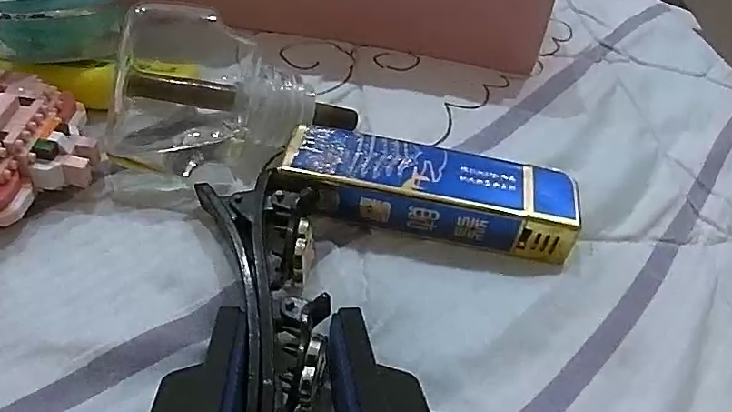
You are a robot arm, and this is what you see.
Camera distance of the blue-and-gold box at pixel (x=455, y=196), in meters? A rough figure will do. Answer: 0.13 m.
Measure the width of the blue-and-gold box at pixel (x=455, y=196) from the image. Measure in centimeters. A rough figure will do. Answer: 2 cm.
